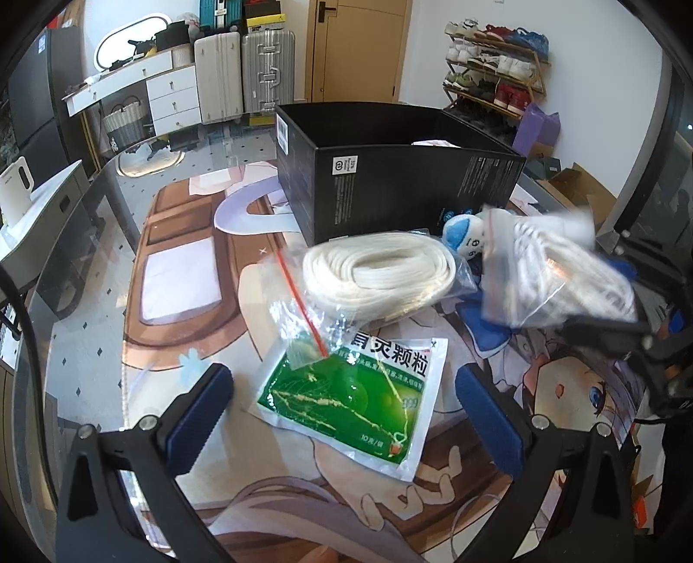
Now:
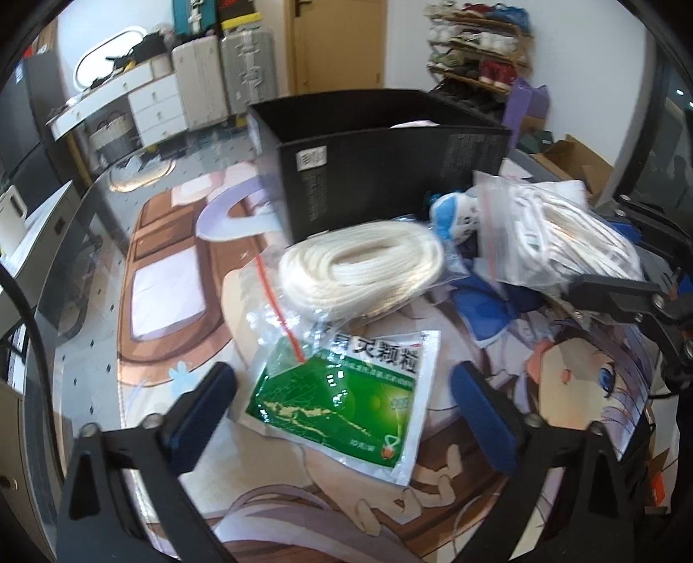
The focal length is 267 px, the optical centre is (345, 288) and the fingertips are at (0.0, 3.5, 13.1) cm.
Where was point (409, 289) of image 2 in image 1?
[425, 297]
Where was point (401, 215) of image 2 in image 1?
[416, 228]
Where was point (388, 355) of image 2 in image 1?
[402, 357]
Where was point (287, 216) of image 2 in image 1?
[312, 218]
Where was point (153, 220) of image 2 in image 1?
[168, 207]
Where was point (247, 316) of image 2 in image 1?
[269, 309]
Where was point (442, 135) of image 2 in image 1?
[464, 158]
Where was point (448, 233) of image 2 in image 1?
[455, 251]
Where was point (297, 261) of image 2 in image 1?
[321, 261]
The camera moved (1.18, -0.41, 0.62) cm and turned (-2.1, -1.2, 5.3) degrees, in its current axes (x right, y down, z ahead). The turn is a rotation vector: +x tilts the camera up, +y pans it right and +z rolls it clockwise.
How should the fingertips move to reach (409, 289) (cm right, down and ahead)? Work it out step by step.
Match in image 1: (425, 297)
Lens distortion: too large to triangulate
Estimated depth ≈ 12.0 cm
Right of the camera = (x − centre x) × depth ÷ focal length = (409 − 345) × 12.0 ÷ 267 = 2.9 cm
Down from the camera = (y − centre y) × depth ÷ focal length = (289 − 288) × 12.0 ÷ 267 = 0.0 cm
From the fingertips = (right, down, depth) − fingertips = (2.9, 0.0, 12.0) − (0.0, 3.5, 13.1) = (2.9, -3.5, -1.1) cm
Would the fingertips close on that exact spot? no
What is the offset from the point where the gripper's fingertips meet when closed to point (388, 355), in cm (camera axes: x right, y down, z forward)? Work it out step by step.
Match in image 1: (402, 357)
Lens distortion: small
Without the rotation = (402, 357) rotated by (2.1, 1.2, -5.3) degrees = (413, 341)
Disparity in x = 413 − 388 = 25 px
Pixels from centre = 413 − 345 = 68 px
Depth = (focal length × move right − pixels from centre × move ahead) ÷ disparity = (267 × 1.18 − 68 × 0.62) ÷ 25 = (315.06 − 42.16) ÷ 25 = 272.9 ÷ 25 = 10.9 cm
Right of the camera ≈ 1.8 cm
Down from the camera ≈ 2.9 cm
From the fingertips = (right, down, depth) − fingertips = (1.8, 2.9, 10.9) − (0.0, 3.5, 13.1) = (1.8, -0.6, -2.2) cm
Would the fingertips close on that exact spot? maybe
